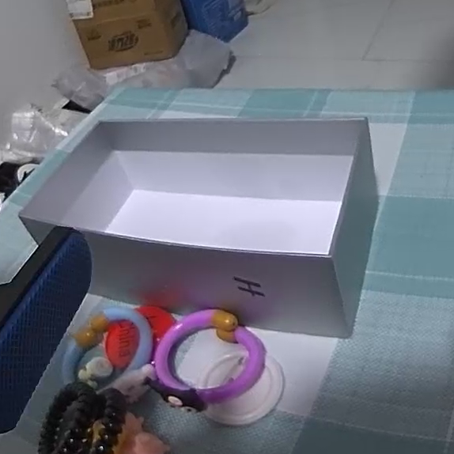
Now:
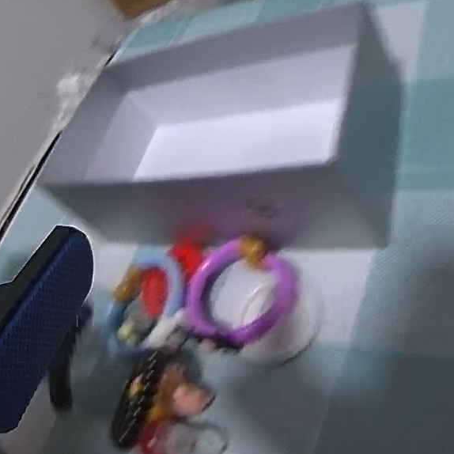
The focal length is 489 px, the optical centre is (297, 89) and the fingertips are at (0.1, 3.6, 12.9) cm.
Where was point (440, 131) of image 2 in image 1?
[407, 243]
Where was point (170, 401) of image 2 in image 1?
[128, 446]
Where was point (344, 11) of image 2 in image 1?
[347, 125]
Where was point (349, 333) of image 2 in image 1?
[309, 408]
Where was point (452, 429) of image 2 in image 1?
out of view
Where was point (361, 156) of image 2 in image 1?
[345, 255]
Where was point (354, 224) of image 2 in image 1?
[324, 314]
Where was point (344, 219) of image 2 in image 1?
[316, 308]
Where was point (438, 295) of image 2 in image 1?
[394, 383]
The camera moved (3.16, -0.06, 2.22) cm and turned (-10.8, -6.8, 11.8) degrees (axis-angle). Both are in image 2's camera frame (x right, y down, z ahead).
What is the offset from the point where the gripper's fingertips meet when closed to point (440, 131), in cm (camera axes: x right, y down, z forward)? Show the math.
In image 1: (407, 243)
Lens distortion: too large to triangulate
Depth by eye: about 23.2 cm
Right of the camera: about 7.0 cm
Down from the camera: about 2.1 cm
Offset = (right, down, depth) - fingertips = (7.0, 2.1, 23.2) - (0.1, 3.6, 12.9) = (6.9, -1.5, 10.3) cm
Between the fingers? no
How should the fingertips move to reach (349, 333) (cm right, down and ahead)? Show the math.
In image 1: (309, 408)
Lens distortion: too large to triangulate
Depth by eye: about 17.7 cm
Right of the camera: about 2.1 cm
Down from the camera: about 9.7 cm
Offset = (right, down, depth) - fingertips = (2.1, 9.7, 17.7) - (0.1, 3.6, 12.9) = (2.0, 6.1, 4.8) cm
Between the fingers? no
